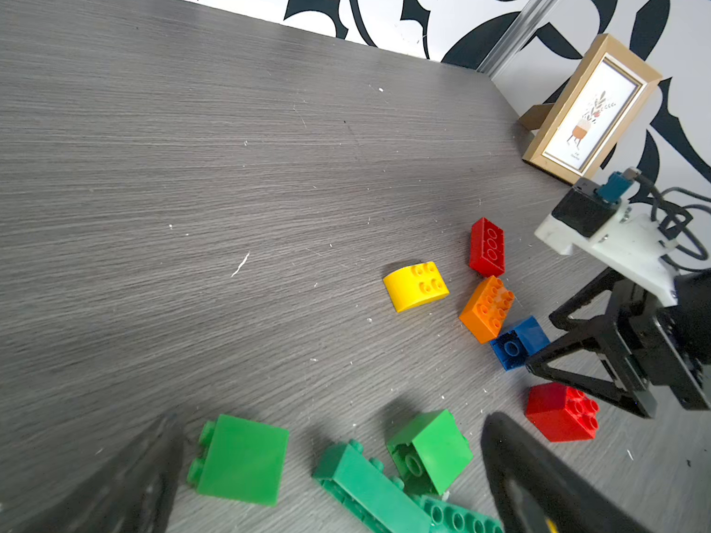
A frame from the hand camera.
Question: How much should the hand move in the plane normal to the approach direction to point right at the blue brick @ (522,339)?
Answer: Right 0.176 m, down 0.101 m

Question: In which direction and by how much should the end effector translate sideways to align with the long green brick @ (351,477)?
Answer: Right 0.014 m

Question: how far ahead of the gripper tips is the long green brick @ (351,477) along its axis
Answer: 0.040 m

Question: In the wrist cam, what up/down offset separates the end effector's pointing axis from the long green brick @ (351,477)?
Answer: Down 0.091 m

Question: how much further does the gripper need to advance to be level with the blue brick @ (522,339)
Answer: 0.156 m

